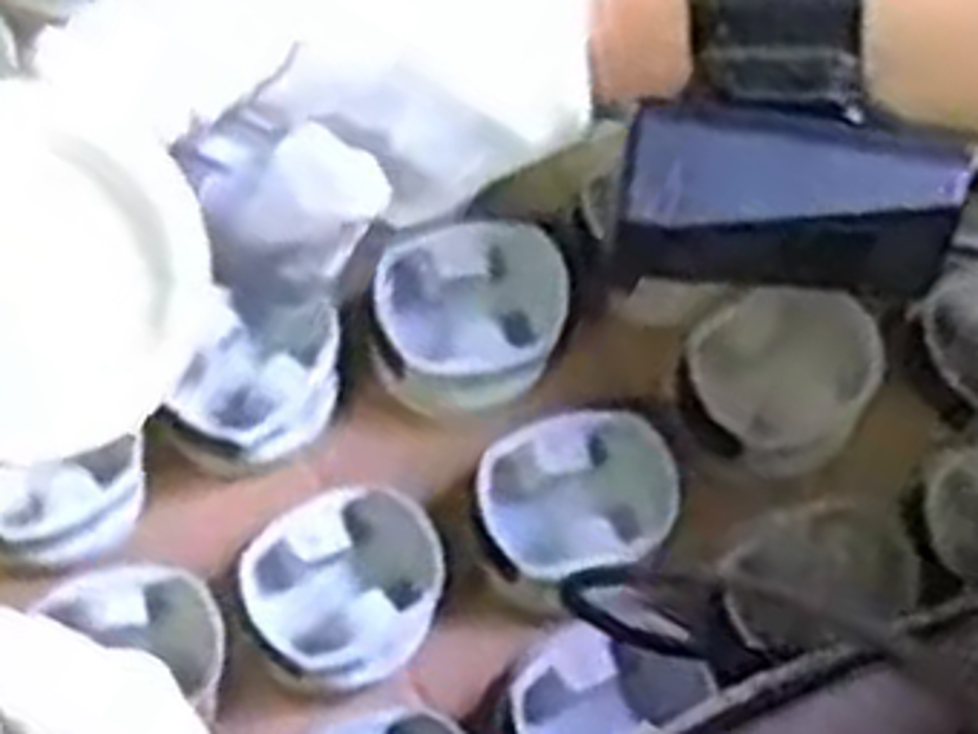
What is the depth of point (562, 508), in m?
0.777
